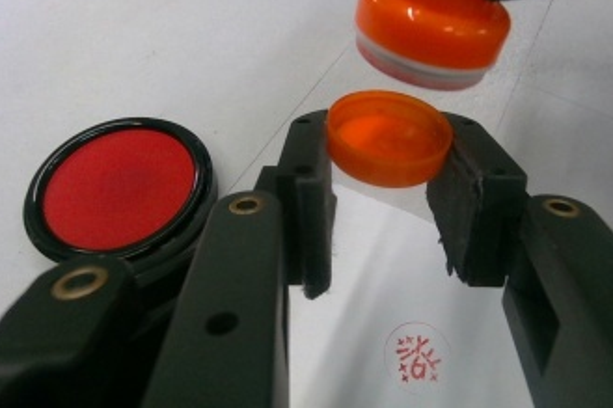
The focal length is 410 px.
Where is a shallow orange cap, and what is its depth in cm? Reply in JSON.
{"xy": [388, 133], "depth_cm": 8.5}
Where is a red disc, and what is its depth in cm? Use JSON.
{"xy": [120, 187], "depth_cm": 15.7}
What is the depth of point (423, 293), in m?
0.154
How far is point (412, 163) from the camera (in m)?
0.079
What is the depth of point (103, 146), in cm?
16.7
